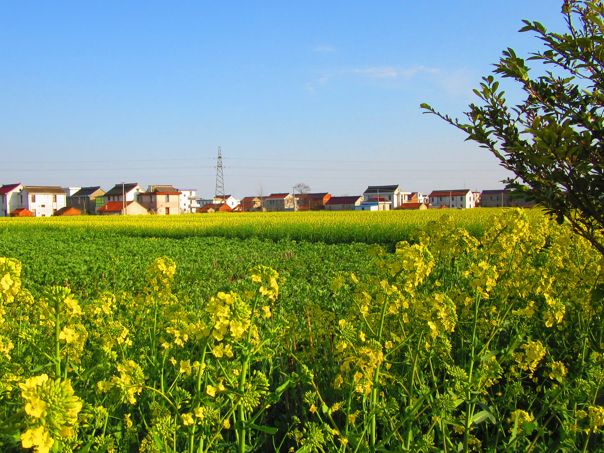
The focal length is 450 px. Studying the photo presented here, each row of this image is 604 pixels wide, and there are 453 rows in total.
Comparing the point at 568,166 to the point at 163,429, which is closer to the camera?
the point at 163,429

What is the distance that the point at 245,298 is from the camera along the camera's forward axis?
2.20 metres

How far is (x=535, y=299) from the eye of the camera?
4.03 meters

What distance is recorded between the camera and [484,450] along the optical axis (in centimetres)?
257

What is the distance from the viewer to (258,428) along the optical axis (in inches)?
64.3

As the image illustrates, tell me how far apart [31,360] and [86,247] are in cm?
1463

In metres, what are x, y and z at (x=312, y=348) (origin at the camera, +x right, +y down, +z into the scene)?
(0.06, 0.75, 2.75)

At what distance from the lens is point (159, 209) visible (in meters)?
72.5

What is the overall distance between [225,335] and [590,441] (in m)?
2.27

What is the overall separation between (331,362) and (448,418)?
1.29 metres

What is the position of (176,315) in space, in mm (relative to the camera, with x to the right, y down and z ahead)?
(-685, 485, 2382)

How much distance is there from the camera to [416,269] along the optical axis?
2326 millimetres

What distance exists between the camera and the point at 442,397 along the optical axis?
1896mm

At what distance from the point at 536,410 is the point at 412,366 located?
1365 millimetres

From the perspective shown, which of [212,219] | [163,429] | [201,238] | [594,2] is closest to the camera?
[163,429]

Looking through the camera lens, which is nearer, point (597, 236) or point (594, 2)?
point (594, 2)

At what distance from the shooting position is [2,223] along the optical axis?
30.3 metres

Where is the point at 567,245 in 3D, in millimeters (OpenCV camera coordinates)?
(2159, 156, 3863)

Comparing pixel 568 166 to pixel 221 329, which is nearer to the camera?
pixel 221 329

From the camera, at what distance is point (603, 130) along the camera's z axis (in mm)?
2014

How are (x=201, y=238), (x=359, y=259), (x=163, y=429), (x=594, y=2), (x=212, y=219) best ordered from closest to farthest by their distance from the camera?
(x=163, y=429), (x=594, y=2), (x=359, y=259), (x=201, y=238), (x=212, y=219)

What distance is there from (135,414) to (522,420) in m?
2.14

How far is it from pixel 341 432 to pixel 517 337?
3.92 ft
